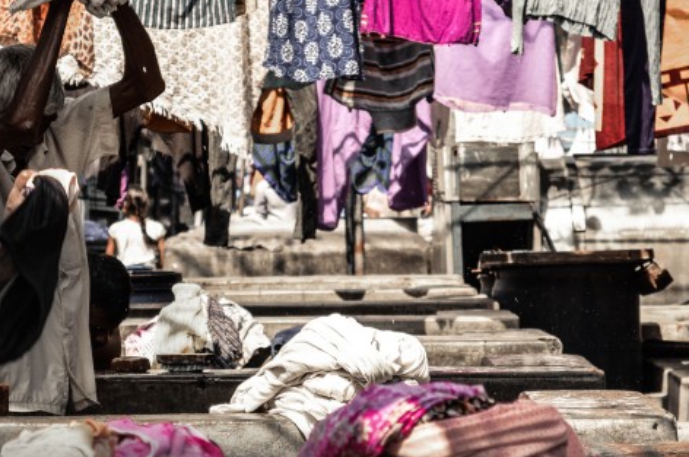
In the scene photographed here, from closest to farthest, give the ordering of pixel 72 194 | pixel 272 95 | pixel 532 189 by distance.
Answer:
pixel 72 194, pixel 272 95, pixel 532 189

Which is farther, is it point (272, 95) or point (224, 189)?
point (224, 189)

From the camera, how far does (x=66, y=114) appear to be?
5729 mm

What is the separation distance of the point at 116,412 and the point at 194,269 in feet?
55.9

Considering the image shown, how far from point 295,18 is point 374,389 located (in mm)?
5189

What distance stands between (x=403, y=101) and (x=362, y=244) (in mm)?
11188

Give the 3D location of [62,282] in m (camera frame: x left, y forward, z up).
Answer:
(1.10, 5.38, -0.21)

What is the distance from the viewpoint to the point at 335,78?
8361 mm

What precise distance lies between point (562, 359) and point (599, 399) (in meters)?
1.39

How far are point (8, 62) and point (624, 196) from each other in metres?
19.7

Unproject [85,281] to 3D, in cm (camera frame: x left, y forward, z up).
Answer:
(103, 548, -21)

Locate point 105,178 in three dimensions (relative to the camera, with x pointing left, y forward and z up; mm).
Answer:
(2448, 14186, 510)

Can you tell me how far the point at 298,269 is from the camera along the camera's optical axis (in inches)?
984

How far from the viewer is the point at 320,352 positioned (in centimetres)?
528

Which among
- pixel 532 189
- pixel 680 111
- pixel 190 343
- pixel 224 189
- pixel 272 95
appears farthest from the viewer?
pixel 532 189

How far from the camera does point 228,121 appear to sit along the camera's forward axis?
27.7 feet

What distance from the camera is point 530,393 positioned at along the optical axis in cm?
654

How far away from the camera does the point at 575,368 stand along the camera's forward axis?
7402mm

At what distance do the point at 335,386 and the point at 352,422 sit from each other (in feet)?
7.75

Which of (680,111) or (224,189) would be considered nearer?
(680,111)

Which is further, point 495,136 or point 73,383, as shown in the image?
point 495,136

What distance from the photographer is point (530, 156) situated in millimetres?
23525

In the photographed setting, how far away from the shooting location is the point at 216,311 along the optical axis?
7796 mm
